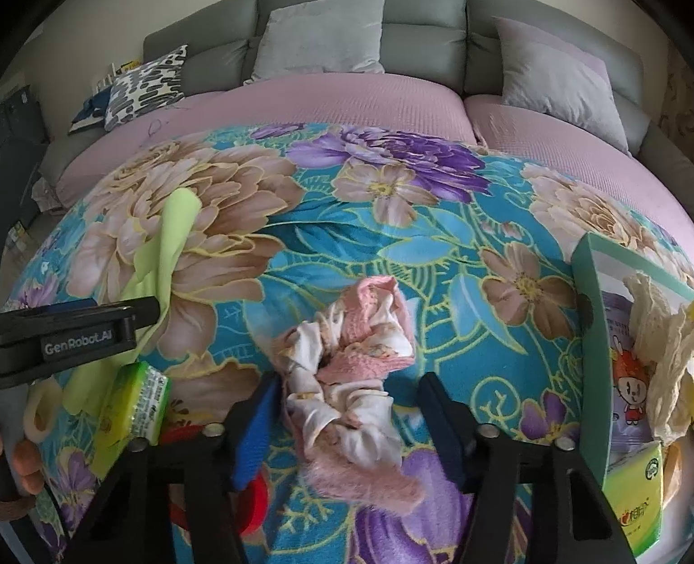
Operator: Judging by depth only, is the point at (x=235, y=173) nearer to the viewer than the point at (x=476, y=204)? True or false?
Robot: false
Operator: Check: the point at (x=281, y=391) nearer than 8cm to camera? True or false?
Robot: false
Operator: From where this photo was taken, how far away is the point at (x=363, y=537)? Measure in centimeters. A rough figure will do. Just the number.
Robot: 8
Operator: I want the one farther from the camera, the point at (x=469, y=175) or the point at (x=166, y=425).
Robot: point at (x=469, y=175)
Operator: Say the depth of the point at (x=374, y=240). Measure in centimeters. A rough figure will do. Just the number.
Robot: 17
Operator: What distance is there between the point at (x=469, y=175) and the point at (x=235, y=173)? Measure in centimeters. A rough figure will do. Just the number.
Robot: 22
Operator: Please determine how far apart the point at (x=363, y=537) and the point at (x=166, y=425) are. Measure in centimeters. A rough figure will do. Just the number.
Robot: 11
